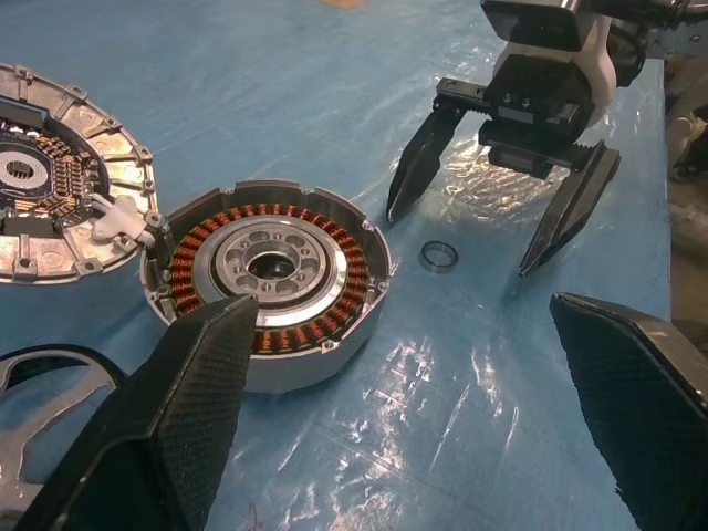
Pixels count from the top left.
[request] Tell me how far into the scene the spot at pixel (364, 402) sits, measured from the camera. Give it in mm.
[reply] 181mm or so.
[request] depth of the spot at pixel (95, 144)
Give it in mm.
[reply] It's about 172mm away.
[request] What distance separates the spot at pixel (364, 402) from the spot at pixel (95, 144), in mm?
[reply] Approximately 151mm.
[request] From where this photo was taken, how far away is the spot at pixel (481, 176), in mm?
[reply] The camera is 309mm from the spot at pixel (481, 176).
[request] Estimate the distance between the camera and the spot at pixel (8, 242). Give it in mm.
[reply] Around 131mm.
